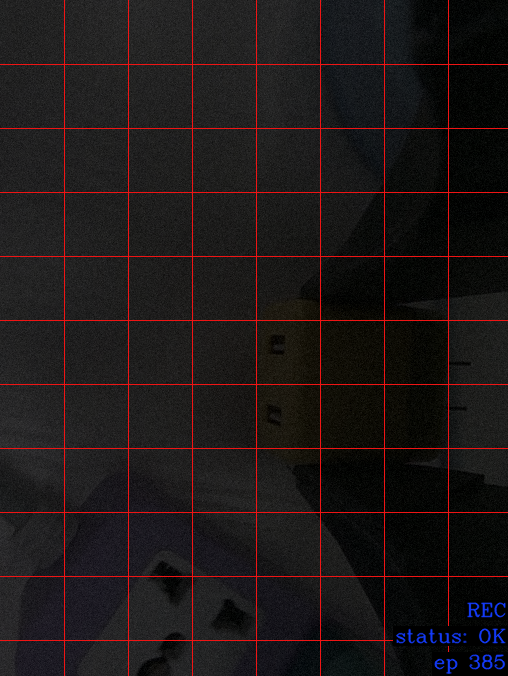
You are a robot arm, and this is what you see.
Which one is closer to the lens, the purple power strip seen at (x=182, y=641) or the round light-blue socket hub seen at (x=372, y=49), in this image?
The purple power strip
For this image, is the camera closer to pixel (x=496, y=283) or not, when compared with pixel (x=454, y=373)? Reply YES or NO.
YES
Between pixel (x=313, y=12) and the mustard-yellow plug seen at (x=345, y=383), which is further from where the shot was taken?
Pixel (x=313, y=12)
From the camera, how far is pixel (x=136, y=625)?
Approximately 119 millimetres
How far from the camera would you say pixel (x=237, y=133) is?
Approximately 162 millimetres
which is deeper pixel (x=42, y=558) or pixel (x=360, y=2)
Pixel (x=360, y=2)
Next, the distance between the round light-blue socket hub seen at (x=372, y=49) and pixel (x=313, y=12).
Approximately 37 millimetres
